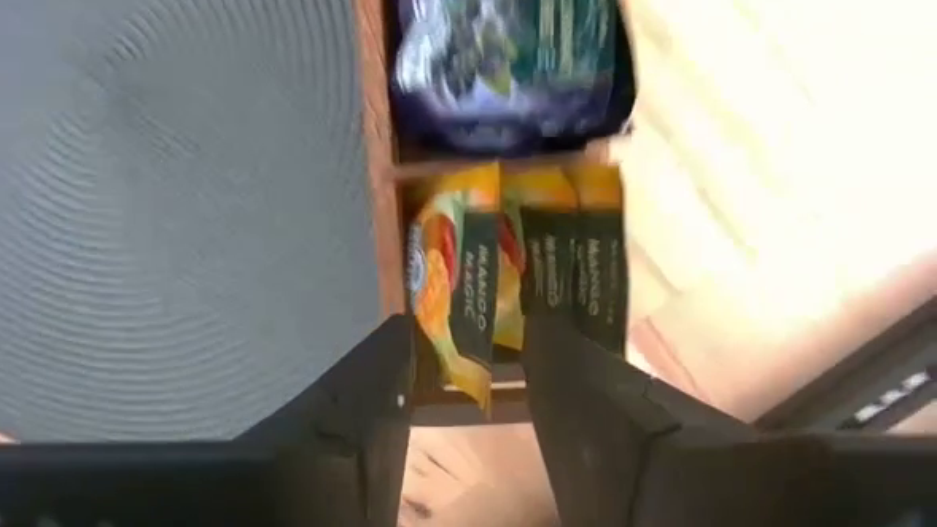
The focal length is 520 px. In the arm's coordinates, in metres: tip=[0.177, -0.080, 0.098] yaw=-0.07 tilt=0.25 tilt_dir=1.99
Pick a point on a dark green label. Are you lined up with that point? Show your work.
Dark green label: pixel (471, 309)
Going straight down, the gripper lands at: (476, 301)
Error right in the picture ≈ -0.001 m
Error up in the picture ≈ -0.003 m
Picture right, in the arm's axes = (cos(yaw), sin(yaw)) = (cos(-0.07), sin(-0.07)) = (0.998, -0.070)
Picture up, in the arm's axes = (-sin(yaw), cos(yaw)) = (0.070, 0.998)
Move = error right × picture right + error up × picture up = -0.001 × (0.998, -0.070) + (-0.003) × (0.070, 0.998) = (-0.001, -0.003) m
Target = tip + move = (0.177, -0.080) + (-0.001, -0.003) = (0.176, -0.083) m
Distance to move = √((-0.001)² + (-0.003)²) = 0.003 m
Lined up (within 0.02 m)? 0.003 < 0.02, so yes
